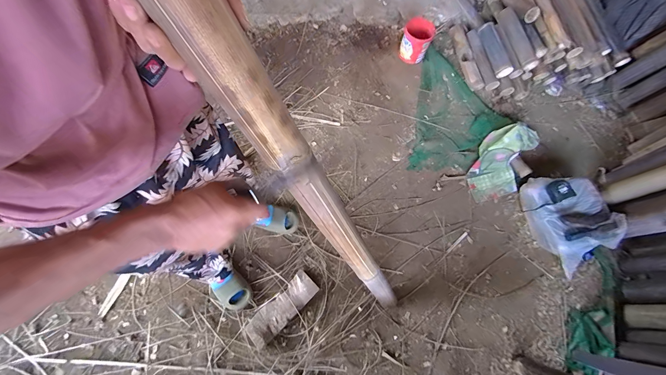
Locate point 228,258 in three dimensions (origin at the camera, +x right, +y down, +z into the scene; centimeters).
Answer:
(-39.1, 26.7, 107.2)

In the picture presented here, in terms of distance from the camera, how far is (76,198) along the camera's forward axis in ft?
1.358

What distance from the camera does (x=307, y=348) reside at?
103.7cm

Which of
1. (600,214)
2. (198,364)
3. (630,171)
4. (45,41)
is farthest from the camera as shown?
(630,171)

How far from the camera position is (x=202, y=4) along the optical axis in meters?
0.221

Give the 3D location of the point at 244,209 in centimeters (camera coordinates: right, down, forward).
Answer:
(-10.8, 2.7, 34.9)

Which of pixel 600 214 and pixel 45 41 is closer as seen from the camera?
pixel 45 41

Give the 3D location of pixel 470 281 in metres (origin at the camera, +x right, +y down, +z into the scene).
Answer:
(0.543, 0.373, 1.138)

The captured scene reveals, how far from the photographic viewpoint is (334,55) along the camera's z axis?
1.490 meters

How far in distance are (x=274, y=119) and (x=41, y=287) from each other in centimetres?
25.6

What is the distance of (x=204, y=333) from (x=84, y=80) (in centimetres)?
103.5

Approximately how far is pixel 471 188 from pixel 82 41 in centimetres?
131.8

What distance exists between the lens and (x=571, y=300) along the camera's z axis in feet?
3.685

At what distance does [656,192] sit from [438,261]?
904mm

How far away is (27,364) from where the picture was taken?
1.001m

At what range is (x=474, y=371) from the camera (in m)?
1.027

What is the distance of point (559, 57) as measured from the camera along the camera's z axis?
4.551ft

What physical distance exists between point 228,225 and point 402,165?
1.052m

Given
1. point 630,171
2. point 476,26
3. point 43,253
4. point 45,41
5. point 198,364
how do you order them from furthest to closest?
1. point 476,26
2. point 630,171
3. point 198,364
4. point 43,253
5. point 45,41

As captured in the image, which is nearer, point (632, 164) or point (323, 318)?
point (323, 318)

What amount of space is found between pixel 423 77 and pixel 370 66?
0.271m

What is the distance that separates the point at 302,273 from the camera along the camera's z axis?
1094mm

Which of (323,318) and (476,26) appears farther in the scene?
(476,26)
